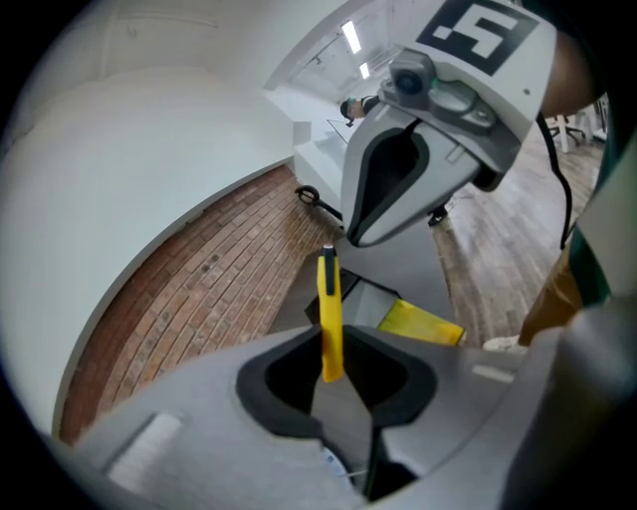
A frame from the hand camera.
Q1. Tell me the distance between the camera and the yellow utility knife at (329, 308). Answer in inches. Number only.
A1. 4.7

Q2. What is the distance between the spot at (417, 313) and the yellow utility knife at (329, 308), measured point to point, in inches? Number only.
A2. 11.1

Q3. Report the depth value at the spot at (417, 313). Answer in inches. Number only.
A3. 11.5

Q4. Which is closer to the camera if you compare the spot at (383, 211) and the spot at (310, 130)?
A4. spot at (383, 211)

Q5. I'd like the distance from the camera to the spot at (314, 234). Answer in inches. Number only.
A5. 49.2

